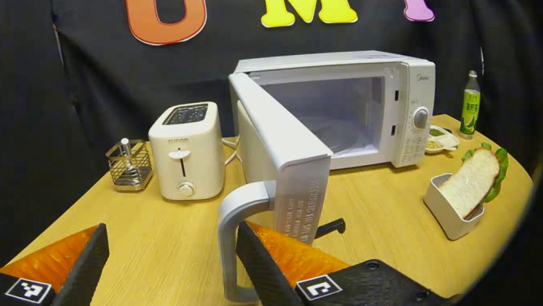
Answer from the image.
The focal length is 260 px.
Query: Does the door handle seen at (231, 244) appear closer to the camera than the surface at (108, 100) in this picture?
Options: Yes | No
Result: Yes
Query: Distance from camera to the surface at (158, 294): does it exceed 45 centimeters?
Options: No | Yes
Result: No
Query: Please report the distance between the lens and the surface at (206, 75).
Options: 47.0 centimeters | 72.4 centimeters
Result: 72.4 centimeters
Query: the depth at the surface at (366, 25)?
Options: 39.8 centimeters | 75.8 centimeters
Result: 75.8 centimeters
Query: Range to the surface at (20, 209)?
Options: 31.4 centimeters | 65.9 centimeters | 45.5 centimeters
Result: 45.5 centimeters
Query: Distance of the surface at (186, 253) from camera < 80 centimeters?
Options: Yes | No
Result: Yes
